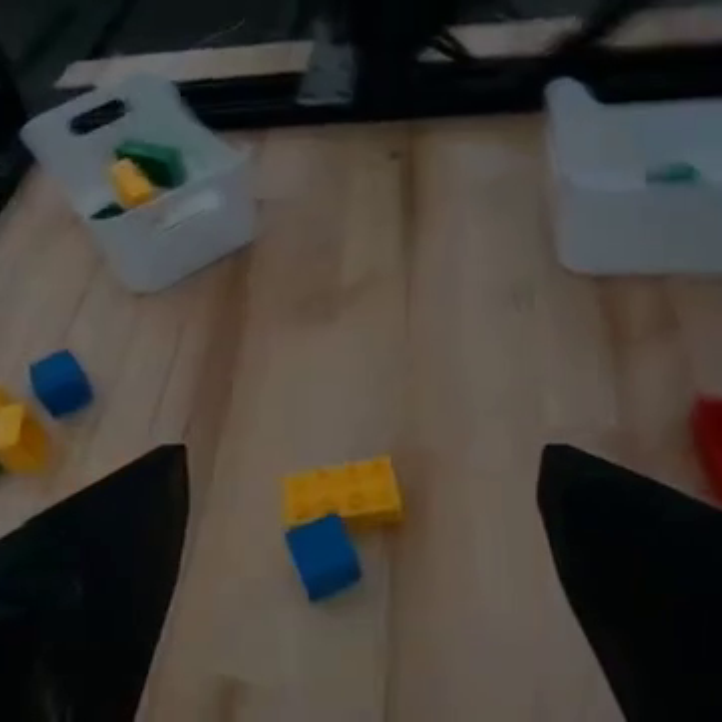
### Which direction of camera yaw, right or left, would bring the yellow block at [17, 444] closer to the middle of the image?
Left

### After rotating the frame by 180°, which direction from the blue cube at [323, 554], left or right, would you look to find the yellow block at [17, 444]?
Right

